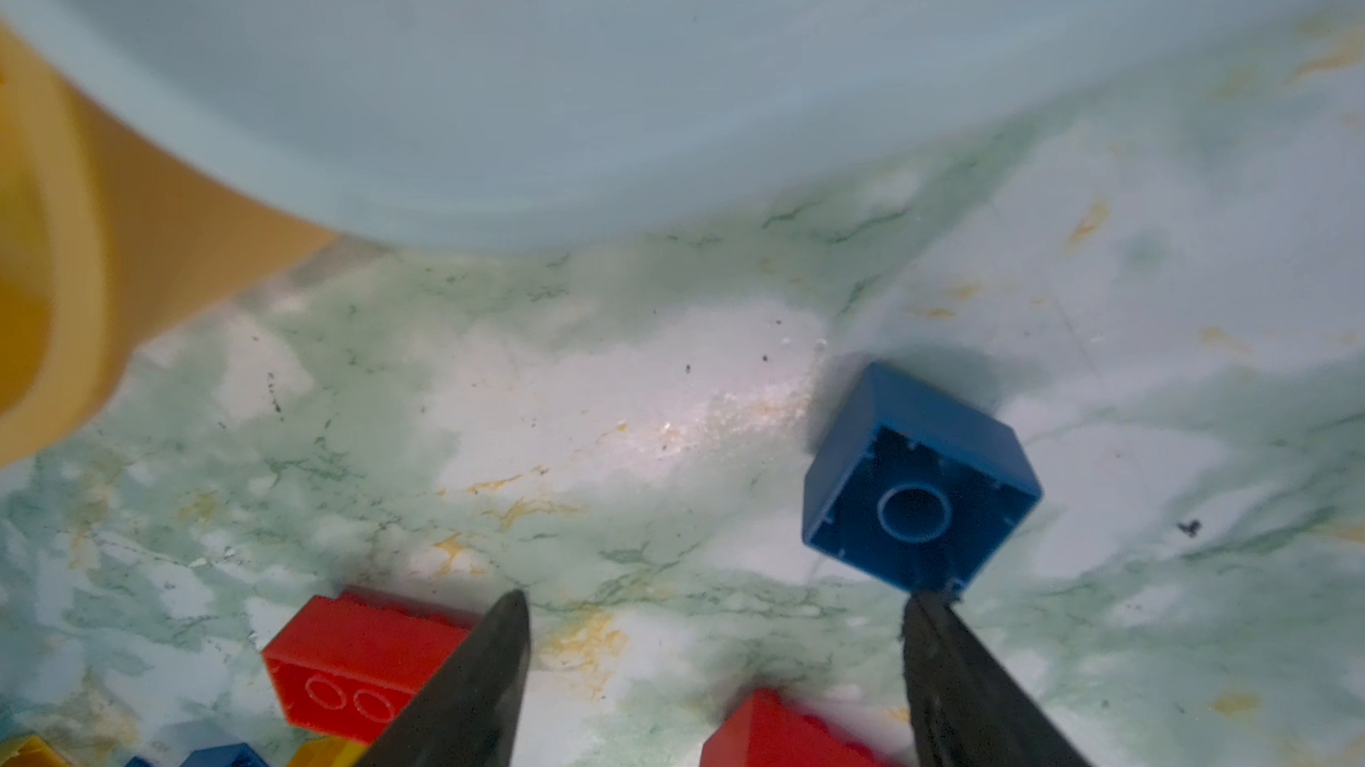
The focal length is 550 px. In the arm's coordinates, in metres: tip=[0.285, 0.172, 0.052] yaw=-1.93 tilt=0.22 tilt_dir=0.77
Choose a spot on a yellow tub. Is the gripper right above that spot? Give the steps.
Yellow tub: pixel (55, 241)
Going straight down, the gripper lands at: (739, 459)
Error right in the picture ≈ -0.061 m
Error up in the picture ≈ 0.067 m
Picture right, in the arm's axes = (cos(yaw), sin(yaw)) = (cos(-1.93), sin(-1.93)) = (-0.352, -0.936)
Picture up, in the arm's axes = (-sin(yaw), cos(yaw)) = (0.936, -0.352)
Move = error right × picture right + error up × picture up = -0.061 × (-0.352, -0.936) + 0.067 × (0.936, -0.352) = (0.084, 0.034) m
New position = tip + move = (0.285, 0.172) + (0.084, 0.034) = (0.369, 0.206) m
Distance to move = √(0.084² + 0.034²) = 0.091 m
Lined up (within 0.02 m)? 0.091 ≥ 0.02, so no
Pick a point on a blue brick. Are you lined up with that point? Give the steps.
Blue brick: pixel (920, 492)
Going straight down, the gripper lands at: (739, 459)
Error right in the picture ≈ 0.037 m
Error up in the picture ≈ 0.010 m, after correcting for the viewing angle (in raw pixels, the point is below the landing spot)
Picture right, in the arm's axes = (cos(yaw), sin(yaw)) = (cos(-1.93), sin(-1.93)) = (-0.352, -0.936)
Picture up, in the arm's axes = (-sin(yaw), cos(yaw)) = (0.936, -0.352)
Move = error right × picture right + error up × picture up = 0.037 × (-0.352, -0.936) + 0.010 × (0.936, -0.352) = (-0.004, -0.038) m
New position = tip + move = (0.285, 0.172) + (-0.004, -0.038) = (0.281, 0.134) m
Distance to move = √((-0.004)² + (-0.038)²) = 0.038 m
Lined up (within 0.02 m)? 0.038 ≥ 0.02, so no
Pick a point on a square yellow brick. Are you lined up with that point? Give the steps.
Square yellow brick: pixel (325, 757)
Going straight down, the gripper lands at: (739, 459)
Error right in the picture ≈ -0.156 m
Error up in the picture ≈ -0.145 m
Picture right, in the arm's axes = (cos(yaw), sin(yaw)) = (cos(-1.93), sin(-1.93)) = (-0.352, -0.936)
Picture up, in the arm's axes = (-sin(yaw), cos(yaw)) = (0.936, -0.352)
Move = error right × picture right + error up × picture up = -0.156 × (-0.352, -0.936) + (-0.145) × (0.936, -0.352) = (-0.081, 0.197) m
New position = tip + move = (0.285, 0.172) + (-0.081, 0.197) = (0.204, 0.369) m
Distance to move = √((-0.081)² + 0.197²) = 0.213 m
Lined up (within 0.02 m)? 0.213 ≥ 0.02, so no
